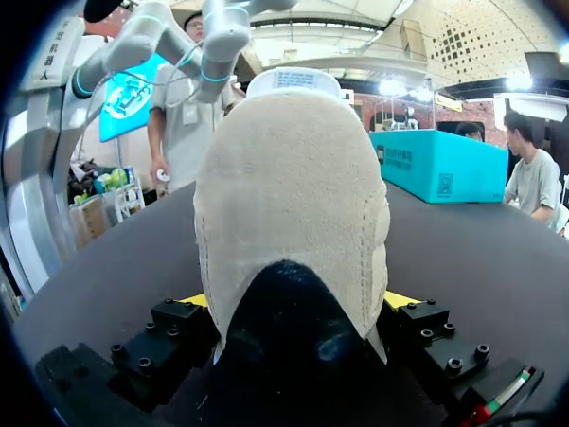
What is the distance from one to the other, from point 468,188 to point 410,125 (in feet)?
14.223

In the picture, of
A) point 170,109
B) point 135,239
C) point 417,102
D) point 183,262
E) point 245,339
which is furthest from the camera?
point 417,102

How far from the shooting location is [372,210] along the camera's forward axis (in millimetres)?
59

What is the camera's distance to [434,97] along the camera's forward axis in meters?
4.015

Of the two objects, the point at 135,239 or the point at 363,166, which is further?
the point at 135,239

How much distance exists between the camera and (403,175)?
1.293ft

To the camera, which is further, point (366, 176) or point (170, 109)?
point (170, 109)

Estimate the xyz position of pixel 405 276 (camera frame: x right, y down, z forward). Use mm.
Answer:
(101, 53, 139)

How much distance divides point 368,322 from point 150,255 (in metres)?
0.248

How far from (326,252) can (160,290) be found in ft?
0.539

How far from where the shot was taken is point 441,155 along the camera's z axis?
0.881 feet

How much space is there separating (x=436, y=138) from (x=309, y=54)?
694.2 cm

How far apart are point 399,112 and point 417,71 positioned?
1.718 metres

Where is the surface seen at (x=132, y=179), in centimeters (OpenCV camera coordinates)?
(-159.7, -36.3, 160.9)

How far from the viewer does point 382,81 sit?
500.0 centimetres

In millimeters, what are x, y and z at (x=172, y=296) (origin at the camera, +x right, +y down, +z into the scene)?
(-96, 69, 139)

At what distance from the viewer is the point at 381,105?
5431 mm

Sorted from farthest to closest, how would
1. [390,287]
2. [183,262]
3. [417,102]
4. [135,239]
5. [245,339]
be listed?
[417,102] > [135,239] > [183,262] > [390,287] > [245,339]

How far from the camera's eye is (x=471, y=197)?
28.8 centimetres

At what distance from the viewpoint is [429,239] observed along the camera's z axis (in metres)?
0.190

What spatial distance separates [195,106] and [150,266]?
2.713 ft

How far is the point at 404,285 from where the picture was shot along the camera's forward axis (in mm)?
131
